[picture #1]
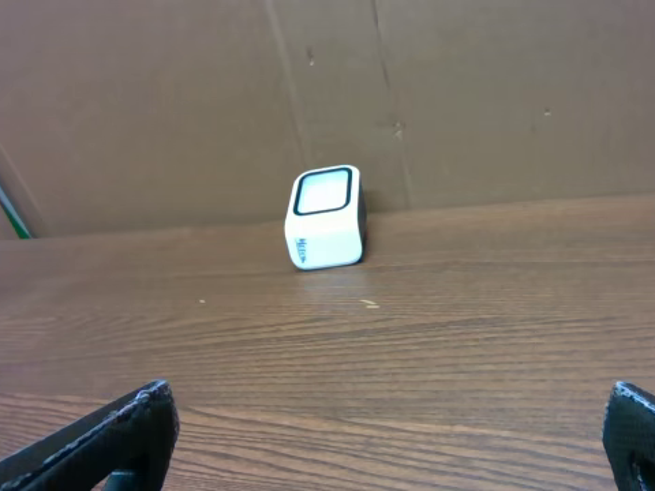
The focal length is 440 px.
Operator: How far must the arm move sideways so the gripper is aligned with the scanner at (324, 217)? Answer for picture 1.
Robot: For the scanner at (324, 217): 7.8 cm to the left.
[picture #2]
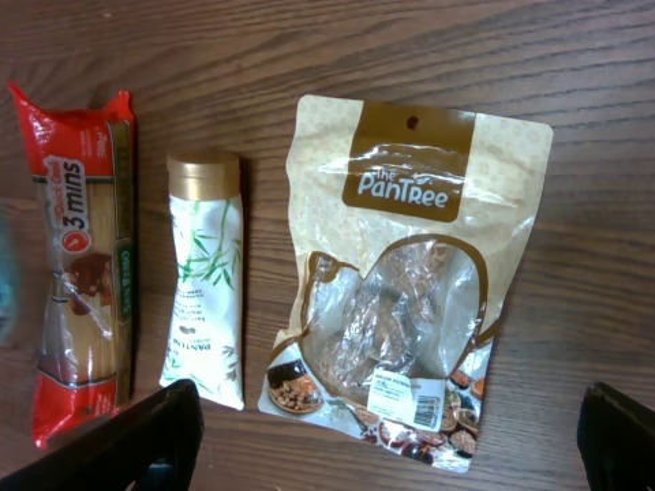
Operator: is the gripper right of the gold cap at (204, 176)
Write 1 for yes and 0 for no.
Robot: 1
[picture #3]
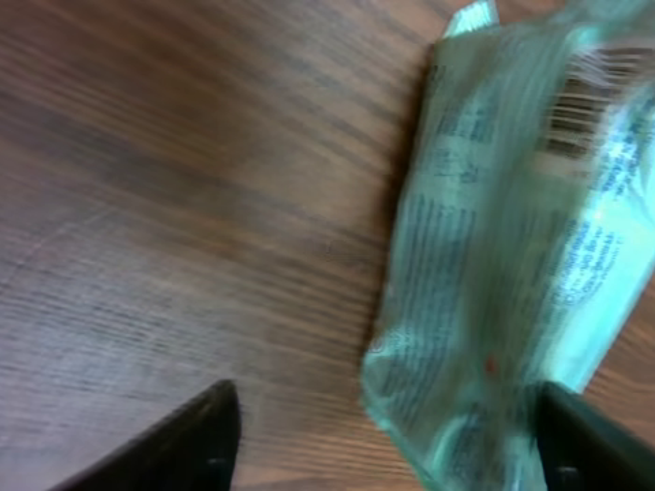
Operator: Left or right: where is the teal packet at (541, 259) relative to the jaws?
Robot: Right for the teal packet at (541, 259).
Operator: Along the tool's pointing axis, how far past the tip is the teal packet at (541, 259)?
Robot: I'd say 0.8 cm.
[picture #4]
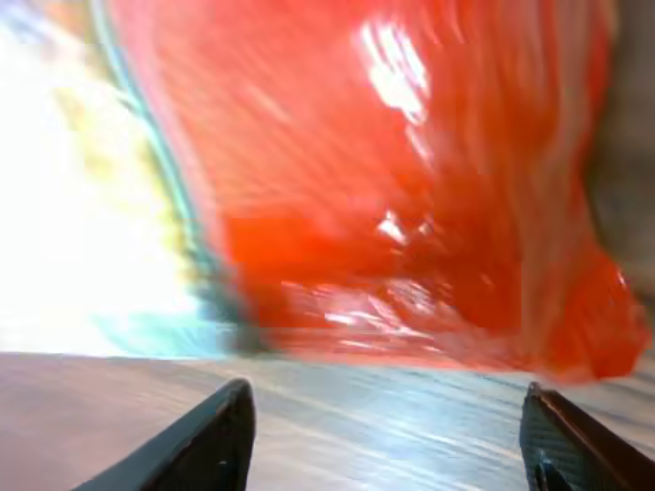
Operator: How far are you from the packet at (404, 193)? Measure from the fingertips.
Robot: approx 4.6 cm
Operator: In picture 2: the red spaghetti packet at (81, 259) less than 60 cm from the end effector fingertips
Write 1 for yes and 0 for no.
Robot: 1
